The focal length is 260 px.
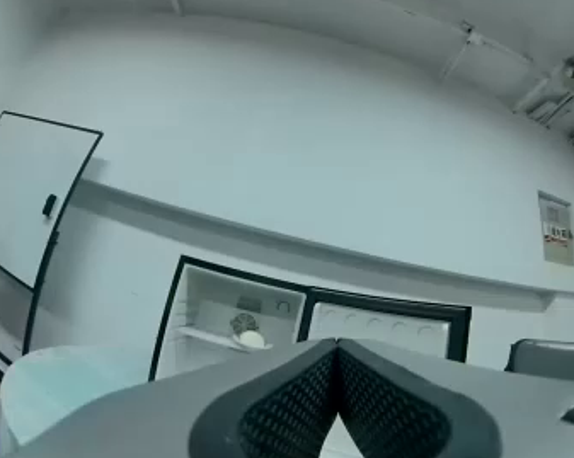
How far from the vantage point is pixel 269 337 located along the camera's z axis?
0.894 meters

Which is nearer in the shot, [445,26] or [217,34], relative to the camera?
[445,26]

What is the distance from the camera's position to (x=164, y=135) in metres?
1.397

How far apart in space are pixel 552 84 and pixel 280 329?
2638mm

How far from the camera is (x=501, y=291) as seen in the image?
1.269m

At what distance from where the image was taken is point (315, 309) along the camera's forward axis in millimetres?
654

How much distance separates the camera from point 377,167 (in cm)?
137.3

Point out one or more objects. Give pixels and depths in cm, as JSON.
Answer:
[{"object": "shelf", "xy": [217, 339], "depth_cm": 76.8}]

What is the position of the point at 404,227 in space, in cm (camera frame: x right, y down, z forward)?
(62.8, -0.3, 128.4)

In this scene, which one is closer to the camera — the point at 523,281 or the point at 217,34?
the point at 523,281

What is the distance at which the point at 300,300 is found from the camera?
76.3 cm

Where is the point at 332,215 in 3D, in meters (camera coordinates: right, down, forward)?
(0.232, -0.069, 1.294)

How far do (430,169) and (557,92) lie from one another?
1.557 meters

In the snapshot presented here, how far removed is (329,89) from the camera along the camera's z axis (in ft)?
4.970

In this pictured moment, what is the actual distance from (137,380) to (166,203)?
0.903 m

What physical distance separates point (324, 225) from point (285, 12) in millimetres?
1632

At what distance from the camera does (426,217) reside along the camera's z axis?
1302mm
